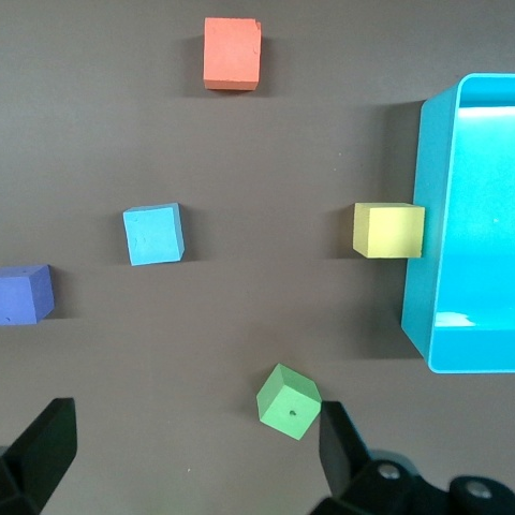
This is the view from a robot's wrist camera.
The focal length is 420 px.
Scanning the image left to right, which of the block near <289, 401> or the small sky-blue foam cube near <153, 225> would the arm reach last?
The block.
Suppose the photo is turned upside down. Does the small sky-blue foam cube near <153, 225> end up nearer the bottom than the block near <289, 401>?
Yes.
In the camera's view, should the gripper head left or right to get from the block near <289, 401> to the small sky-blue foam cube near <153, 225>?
Left.
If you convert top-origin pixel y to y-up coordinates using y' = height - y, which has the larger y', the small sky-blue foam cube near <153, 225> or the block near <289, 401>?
The small sky-blue foam cube.
